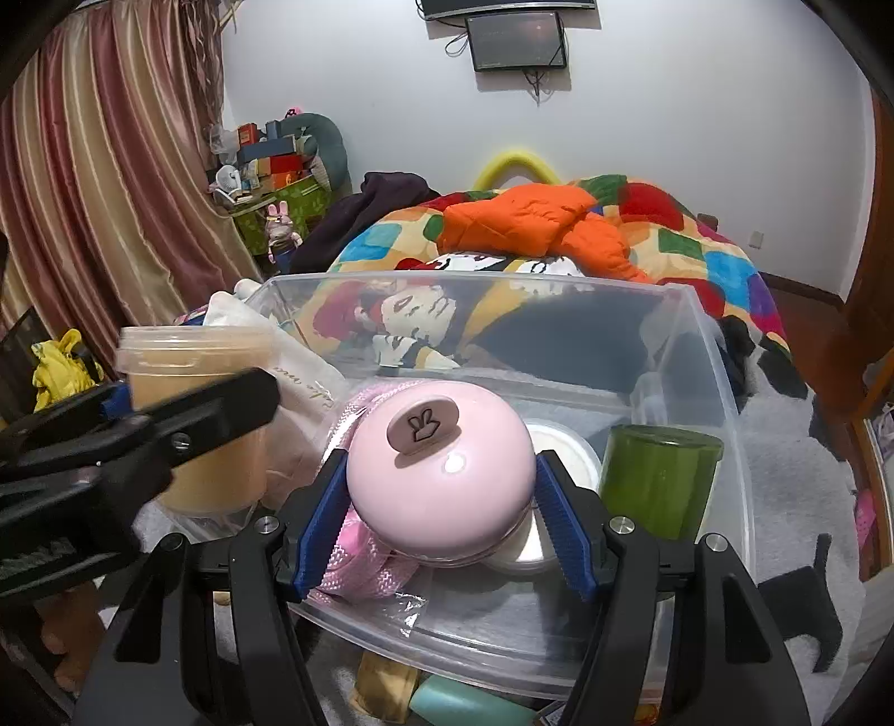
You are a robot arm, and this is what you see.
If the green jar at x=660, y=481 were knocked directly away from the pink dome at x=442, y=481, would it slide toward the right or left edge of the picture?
right
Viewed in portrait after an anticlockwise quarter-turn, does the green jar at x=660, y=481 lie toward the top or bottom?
top
